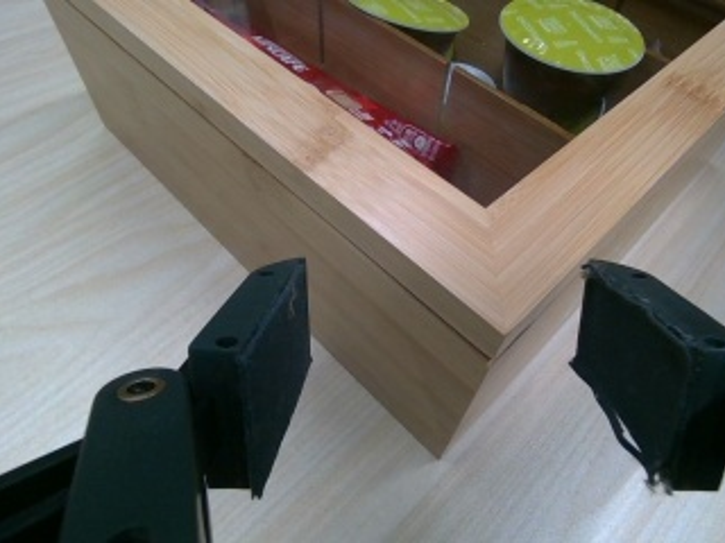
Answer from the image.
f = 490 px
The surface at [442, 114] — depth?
182 millimeters
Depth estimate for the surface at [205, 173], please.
178 millimeters
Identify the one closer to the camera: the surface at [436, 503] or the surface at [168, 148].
the surface at [436, 503]
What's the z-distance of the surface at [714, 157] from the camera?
258 millimeters
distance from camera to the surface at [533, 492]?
157 millimeters
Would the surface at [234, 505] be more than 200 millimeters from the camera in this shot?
nope
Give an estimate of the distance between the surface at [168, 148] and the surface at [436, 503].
160 millimeters
